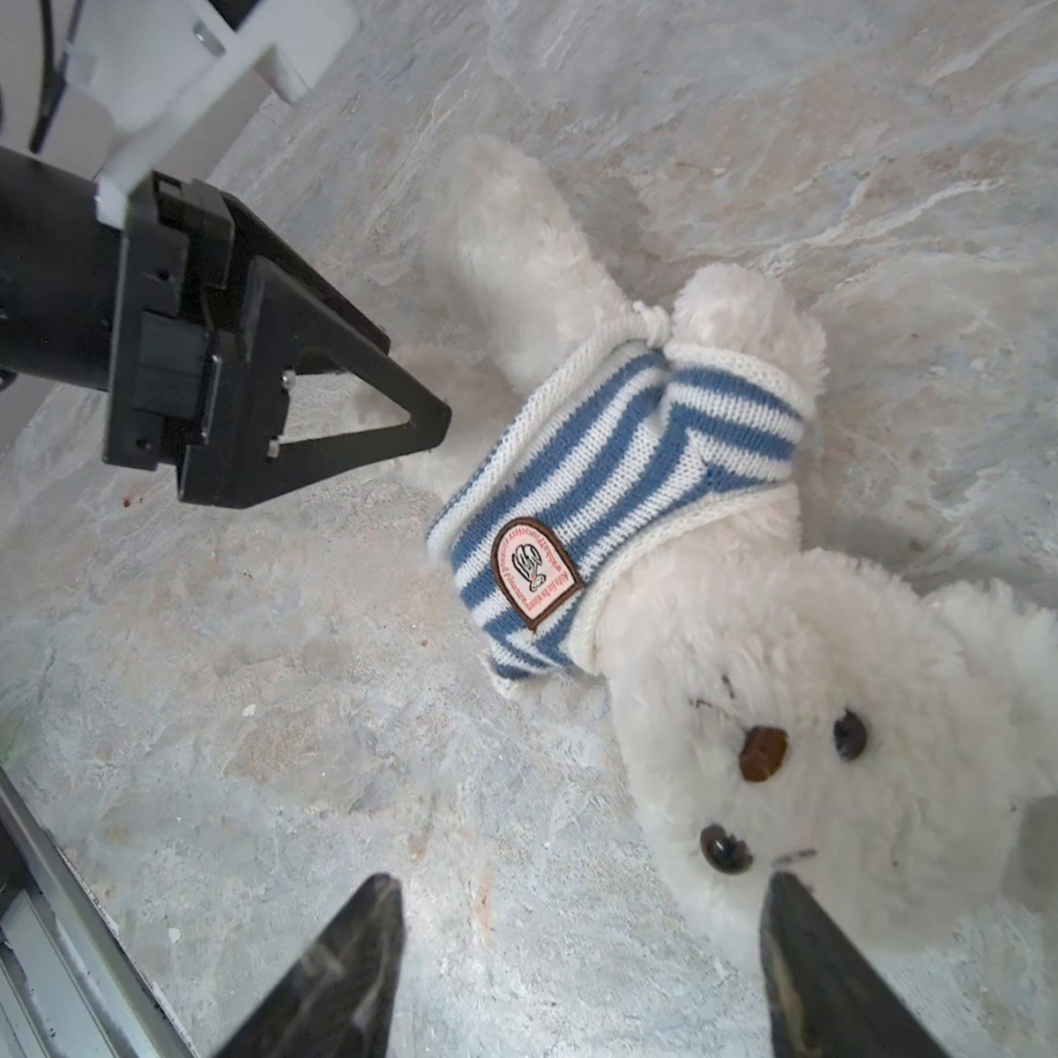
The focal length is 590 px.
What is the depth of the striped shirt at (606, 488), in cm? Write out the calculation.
Real span ≈ 13.4 cm
Edge pixels: (472, 615), (746, 356)
Span in the image = √((746 − 472)² + (615 − 356)²) = 377 px
Depth = focal length × real span / span in the image = 590 × 13.4 / 377 = 21.0 cm
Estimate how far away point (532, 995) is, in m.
0.25
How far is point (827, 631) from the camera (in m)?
0.17
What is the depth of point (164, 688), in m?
0.38
